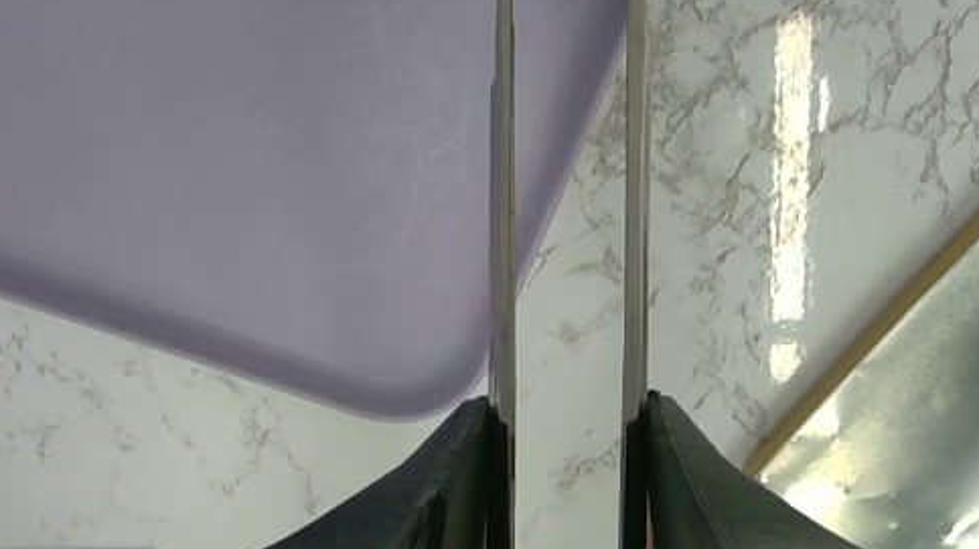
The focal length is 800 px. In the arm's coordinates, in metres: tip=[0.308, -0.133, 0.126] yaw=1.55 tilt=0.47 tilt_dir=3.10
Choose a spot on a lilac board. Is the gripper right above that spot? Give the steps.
Lilac board: pixel (205, 47)
Where the gripper would land: (565, 229)
Gap right in the picture ≈ -0.103 m
Gap up in the picture ≈ 0.058 m
Picture right, in the arm's axes = (cos(yaw), sin(yaw)) = (cos(1.55), sin(1.55)) = (0.021, 1.000)
Picture up, in the arm's axes = (-sin(yaw), cos(yaw)) = (-1.000, 0.021)
Move = gap right × picture right + gap up × picture up = -0.103 × (0.021, 1.000) + 0.058 × (-1.000, 0.021) = (-0.060, -0.102) m
New position = tip + move = (0.308, -0.133) + (-0.060, -0.102) = (0.248, -0.235) m
Length of the move = √((-0.060)² + (-0.102)²) = 0.118 m
Lined up (within 0.02 m)? 0.118 ≥ 0.02, so no
